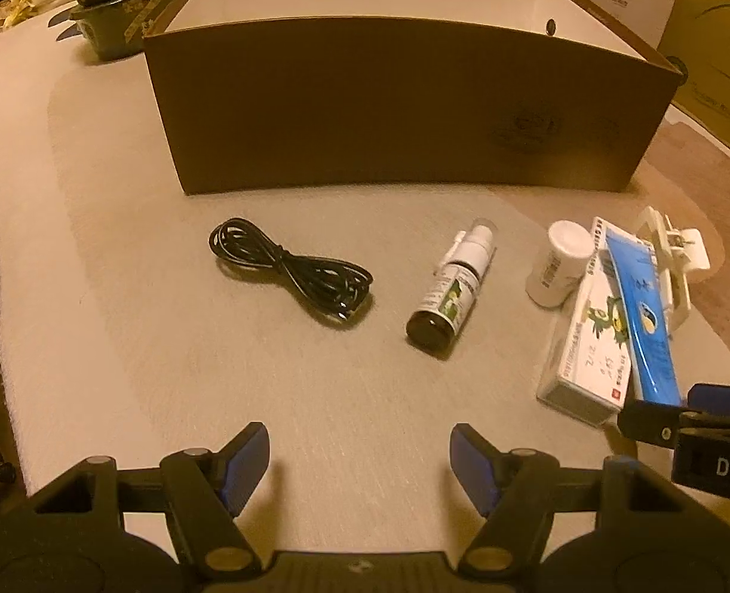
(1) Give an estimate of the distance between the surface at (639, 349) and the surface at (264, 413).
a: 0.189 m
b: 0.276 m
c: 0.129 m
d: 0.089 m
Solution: a
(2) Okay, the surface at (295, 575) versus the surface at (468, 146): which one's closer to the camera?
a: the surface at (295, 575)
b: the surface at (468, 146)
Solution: a
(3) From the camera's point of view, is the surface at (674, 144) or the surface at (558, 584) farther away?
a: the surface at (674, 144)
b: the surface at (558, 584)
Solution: a
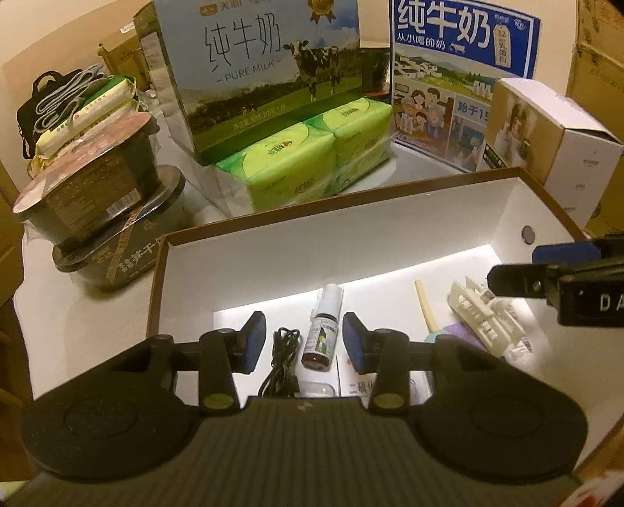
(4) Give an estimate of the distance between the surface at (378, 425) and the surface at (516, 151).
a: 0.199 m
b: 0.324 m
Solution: b
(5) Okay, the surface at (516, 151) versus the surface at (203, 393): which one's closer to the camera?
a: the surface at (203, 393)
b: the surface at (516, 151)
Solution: a
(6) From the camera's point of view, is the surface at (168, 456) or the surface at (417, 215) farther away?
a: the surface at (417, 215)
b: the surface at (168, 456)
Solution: a
